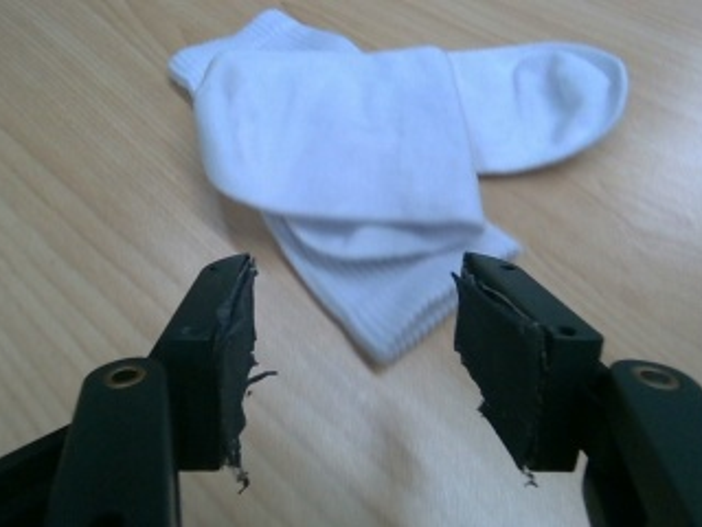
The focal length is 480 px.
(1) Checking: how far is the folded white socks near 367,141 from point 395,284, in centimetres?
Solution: 6.3 centimetres.
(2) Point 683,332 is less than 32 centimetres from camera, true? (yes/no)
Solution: Yes.
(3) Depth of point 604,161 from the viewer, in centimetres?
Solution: 21.5 centimetres.
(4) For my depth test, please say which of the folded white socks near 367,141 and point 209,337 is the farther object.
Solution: The folded white socks near 367,141.
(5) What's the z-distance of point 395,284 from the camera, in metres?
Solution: 0.168 metres.
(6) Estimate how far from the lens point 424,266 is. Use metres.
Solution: 0.172 metres.
